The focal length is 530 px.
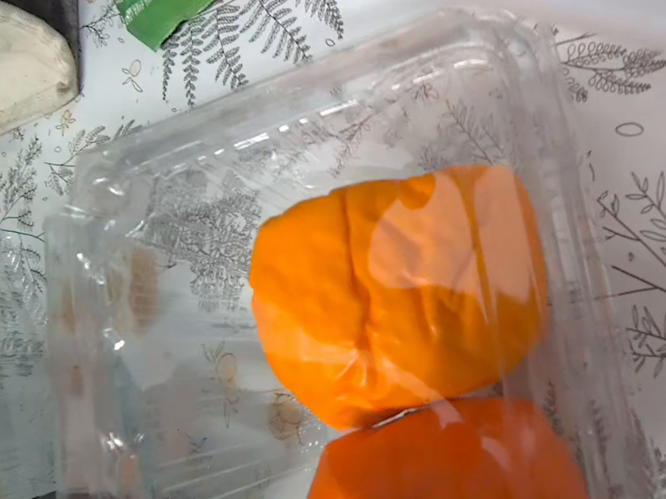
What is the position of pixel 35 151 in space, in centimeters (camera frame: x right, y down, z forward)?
(-16.3, -5.1, 37.2)

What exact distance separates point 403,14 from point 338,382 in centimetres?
13.4

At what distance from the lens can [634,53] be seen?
0.470 feet

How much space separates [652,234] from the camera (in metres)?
0.134

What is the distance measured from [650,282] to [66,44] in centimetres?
32.1

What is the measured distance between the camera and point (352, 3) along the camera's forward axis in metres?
0.219

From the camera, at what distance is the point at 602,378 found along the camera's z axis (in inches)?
5.49

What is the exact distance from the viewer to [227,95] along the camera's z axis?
0.263 meters

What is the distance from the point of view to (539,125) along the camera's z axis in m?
0.161

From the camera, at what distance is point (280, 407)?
8.61 inches

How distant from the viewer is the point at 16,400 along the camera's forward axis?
0.361 m

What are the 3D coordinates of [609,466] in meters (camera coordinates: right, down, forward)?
(0.079, 0.058, 0.135)

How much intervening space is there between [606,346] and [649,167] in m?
0.050

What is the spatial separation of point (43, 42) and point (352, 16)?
19.2 cm

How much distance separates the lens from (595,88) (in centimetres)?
15.0

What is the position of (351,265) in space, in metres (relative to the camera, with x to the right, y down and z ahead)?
(0.006, 0.004, 0.136)

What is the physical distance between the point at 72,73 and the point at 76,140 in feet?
0.108
